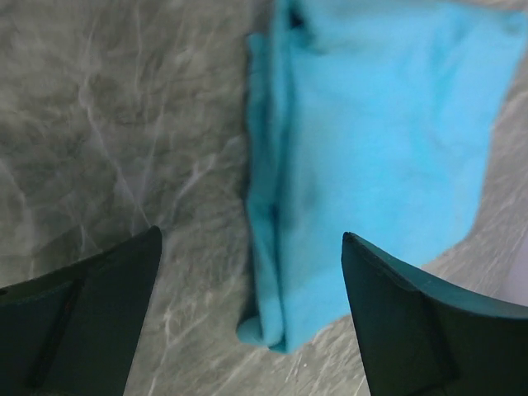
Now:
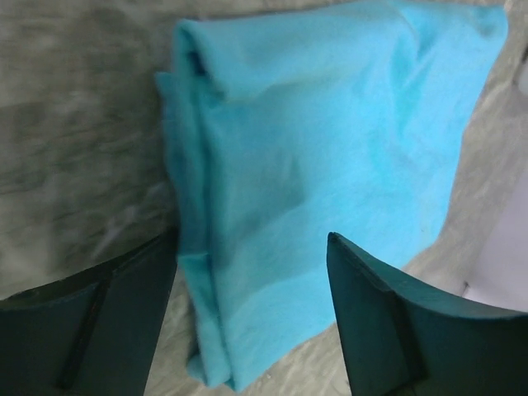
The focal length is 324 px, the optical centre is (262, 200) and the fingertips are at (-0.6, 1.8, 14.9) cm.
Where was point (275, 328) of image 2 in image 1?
[325, 292]
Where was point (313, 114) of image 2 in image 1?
[368, 81]
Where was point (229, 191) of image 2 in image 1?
[303, 136]
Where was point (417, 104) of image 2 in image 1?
[451, 93]
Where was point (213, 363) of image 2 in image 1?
[270, 315]
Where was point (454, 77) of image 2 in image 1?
[481, 71]
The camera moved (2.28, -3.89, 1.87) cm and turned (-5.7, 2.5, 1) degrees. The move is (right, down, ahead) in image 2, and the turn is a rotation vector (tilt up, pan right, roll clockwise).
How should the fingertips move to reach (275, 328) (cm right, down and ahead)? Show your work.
Same point in image 1: (325, 292)
Lens distortion: small
Corrected for the turn = (325, 292) rotated by (5.7, -2.5, -1) degrees = (310, 257)
Parallax in y = 257 − 328 = -71 px
Pixels from centre = 257 − 200 = 57 px
Depth = (focal length × move down − pixels from centre × move ahead) / parallax = (324 × (-3.89) − 57 × 1.87) / (-71) = (-1260.36 − 106.59) / (-71) = -1366.95 / (-71) = 19.3 cm
Right of the camera = (x − centre x) × depth / focal length = (275 − 262) × 19.3 / 324 = 0.8 cm
Down from the camera = (y − centre y) × depth / focal length = (328 − 200) × 19.3 / 324 = 7.6 cm
From the fingertips = (right, down, depth) − fingertips = (0.8, 7.6, 19.3) − (-0.6, 1.8, 14.9) = (1.4, 5.8, 4.4) cm
Between the fingers? no
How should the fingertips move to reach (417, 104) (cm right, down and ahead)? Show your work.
Same point in image 1: (451, 93)
Lens distortion: small
Corrected for the turn = (451, 93) rotated by (5.7, -2.5, -1) degrees = (437, 56)
Parallax in y = 56 − 104 = -48 px
Pixels from centre = 56 − 200 = -144 px
Depth = (focal length × move down − pixels from centre × move ahead) / parallax = (324 × (-3.89) − (-144) × 1.87) / (-48) = (-1260.36 − (-269.28)) / (-48) = -991.08 / (-48) = 20.6 cm
Right of the camera ≈ 10.0 cm
Down from the camera ≈ -6.2 cm
From the fingertips = (right, down, depth) − fingertips = (10.0, -6.2, 20.6) − (-0.6, 1.8, 14.9) = (10.6, -8.0, 5.7) cm
Between the fingers? no
